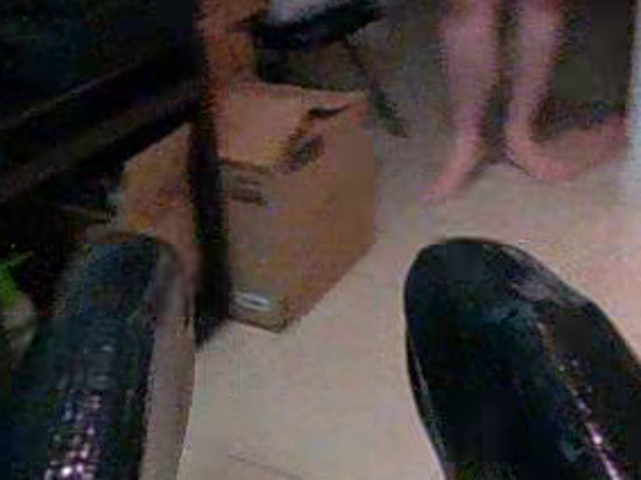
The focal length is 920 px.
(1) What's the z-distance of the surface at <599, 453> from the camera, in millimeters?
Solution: Around 67 mm
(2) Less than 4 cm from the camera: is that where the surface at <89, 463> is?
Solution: No
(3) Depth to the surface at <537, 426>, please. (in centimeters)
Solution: Around 7.0 cm
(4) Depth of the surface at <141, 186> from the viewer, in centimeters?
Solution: Around 134.0 cm
